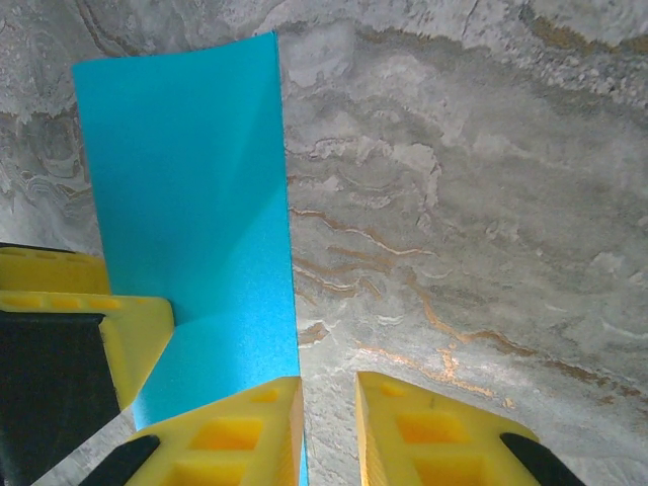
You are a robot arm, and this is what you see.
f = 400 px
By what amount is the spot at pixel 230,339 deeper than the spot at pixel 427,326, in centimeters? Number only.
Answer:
5
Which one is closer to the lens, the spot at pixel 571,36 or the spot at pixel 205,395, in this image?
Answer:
spot at pixel 571,36
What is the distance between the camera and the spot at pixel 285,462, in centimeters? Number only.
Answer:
7
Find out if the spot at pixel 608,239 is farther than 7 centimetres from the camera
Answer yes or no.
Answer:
Yes
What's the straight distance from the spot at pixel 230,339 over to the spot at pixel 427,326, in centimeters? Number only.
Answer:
8
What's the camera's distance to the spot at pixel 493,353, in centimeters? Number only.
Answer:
10
